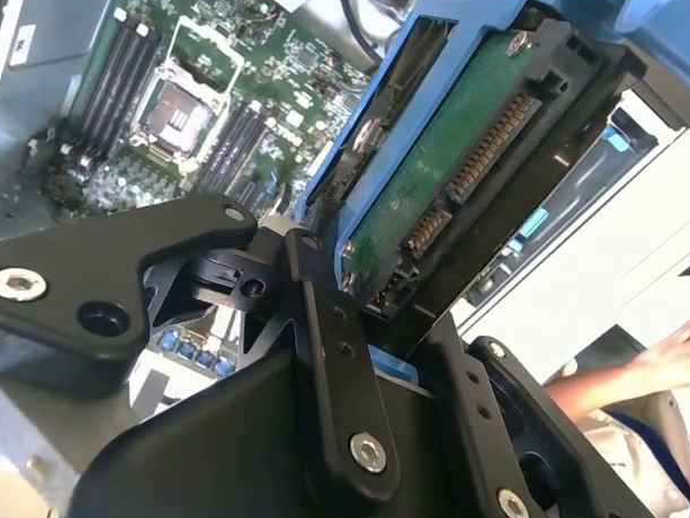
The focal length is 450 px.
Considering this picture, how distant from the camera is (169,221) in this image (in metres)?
0.09

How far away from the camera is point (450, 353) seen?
104 millimetres

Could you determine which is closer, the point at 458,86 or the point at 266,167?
the point at 458,86

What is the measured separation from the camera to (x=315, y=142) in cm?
46.7

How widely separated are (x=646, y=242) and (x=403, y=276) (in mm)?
585

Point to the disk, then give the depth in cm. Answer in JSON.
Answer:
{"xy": [456, 164], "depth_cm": 9.7}

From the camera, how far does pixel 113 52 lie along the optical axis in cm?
41.8

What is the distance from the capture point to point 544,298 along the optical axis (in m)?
0.61

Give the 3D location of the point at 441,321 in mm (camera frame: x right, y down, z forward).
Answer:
(26, 17, 120)

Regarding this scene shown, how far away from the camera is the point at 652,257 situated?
57.3 centimetres

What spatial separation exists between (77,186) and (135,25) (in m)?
0.19

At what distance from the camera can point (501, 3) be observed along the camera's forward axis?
99 millimetres

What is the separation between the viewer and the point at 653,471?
92.7cm

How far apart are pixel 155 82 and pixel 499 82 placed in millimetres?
427

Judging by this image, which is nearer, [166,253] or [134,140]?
[166,253]

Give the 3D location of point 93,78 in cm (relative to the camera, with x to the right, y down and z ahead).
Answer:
(-24.8, -17.8, 43.2)

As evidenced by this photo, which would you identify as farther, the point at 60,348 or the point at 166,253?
the point at 166,253

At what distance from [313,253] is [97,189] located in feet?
1.54
